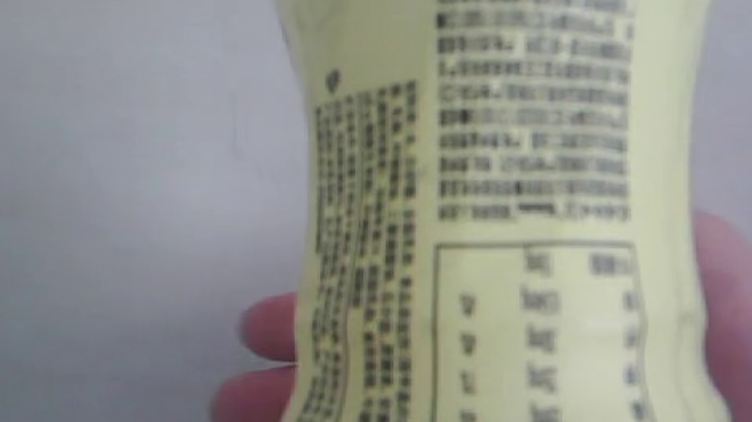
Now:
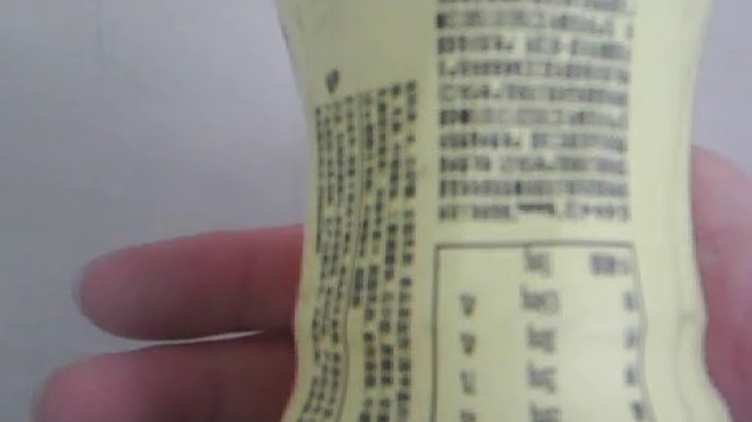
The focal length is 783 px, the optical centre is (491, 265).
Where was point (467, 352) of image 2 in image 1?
moved
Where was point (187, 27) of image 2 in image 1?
[299, 124]
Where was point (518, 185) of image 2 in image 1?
moved
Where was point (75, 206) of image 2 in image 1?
[213, 266]
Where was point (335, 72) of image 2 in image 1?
moved
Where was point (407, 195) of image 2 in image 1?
moved
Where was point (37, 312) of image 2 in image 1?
[182, 351]
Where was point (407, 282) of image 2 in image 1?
moved
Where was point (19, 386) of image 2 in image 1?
[168, 410]
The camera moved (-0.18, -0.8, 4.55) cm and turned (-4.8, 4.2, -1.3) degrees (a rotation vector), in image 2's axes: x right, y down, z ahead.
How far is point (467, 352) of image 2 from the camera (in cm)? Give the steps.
Same point in image 1: it moved, so can't triangulate
Depth ≈ 8.0 cm
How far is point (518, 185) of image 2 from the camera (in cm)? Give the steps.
Same point in image 1: it moved, so can't triangulate
Depth ≈ 8.1 cm
